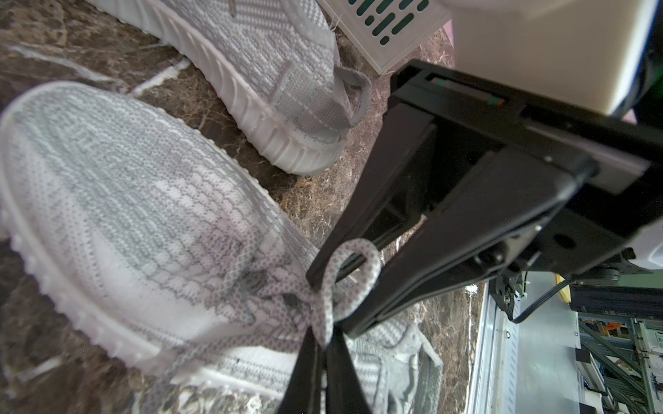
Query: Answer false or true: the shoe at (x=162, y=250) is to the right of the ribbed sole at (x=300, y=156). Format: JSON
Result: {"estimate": "false"}
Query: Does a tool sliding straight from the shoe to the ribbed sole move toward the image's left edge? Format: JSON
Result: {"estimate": "no"}
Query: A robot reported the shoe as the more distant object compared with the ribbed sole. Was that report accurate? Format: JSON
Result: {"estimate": "no"}
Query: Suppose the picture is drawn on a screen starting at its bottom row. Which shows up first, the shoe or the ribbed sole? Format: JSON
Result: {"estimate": "the shoe"}
